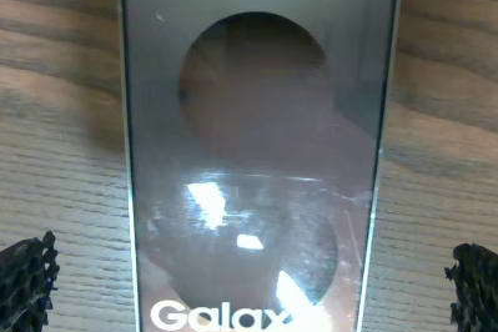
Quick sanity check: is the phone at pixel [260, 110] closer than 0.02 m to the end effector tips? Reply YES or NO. NO
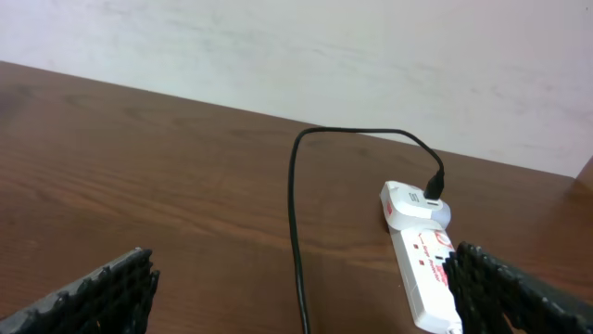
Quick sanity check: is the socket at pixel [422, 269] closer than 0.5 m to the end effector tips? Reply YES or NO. YES
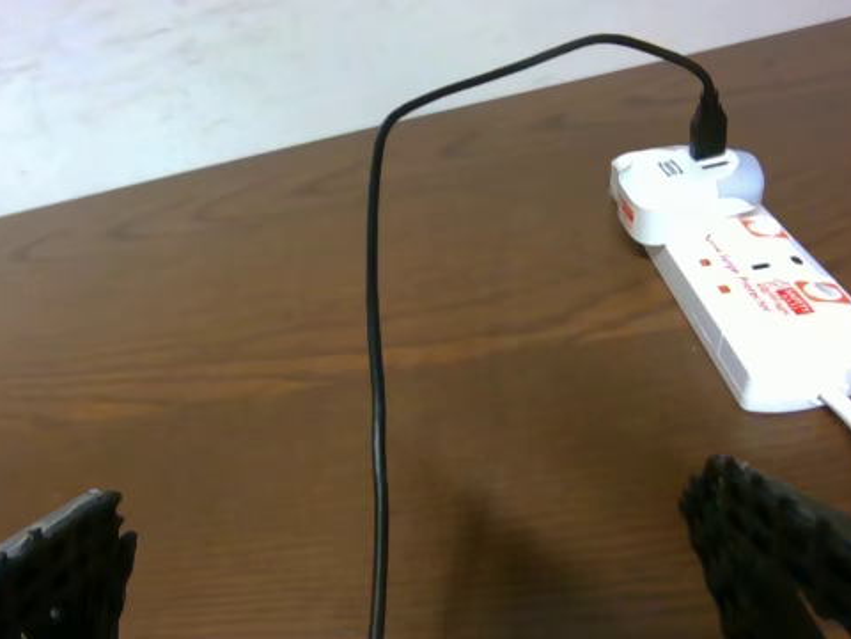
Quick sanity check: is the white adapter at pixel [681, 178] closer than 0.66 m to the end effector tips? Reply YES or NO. YES
